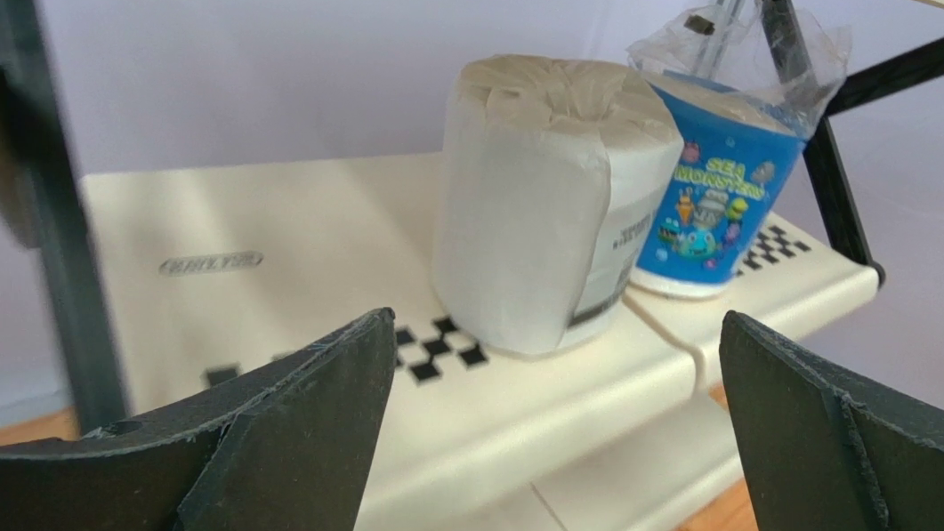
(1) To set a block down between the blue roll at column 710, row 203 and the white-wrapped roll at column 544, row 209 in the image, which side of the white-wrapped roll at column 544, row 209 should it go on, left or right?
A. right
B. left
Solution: A
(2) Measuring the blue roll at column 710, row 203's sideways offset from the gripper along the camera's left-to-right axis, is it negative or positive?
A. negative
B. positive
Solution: B
